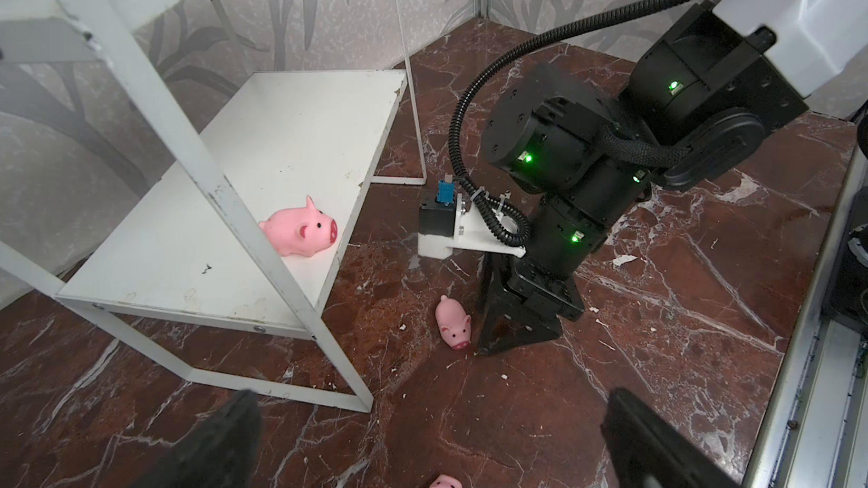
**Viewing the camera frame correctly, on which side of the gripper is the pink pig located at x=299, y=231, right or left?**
left

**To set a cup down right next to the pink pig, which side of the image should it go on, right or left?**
left

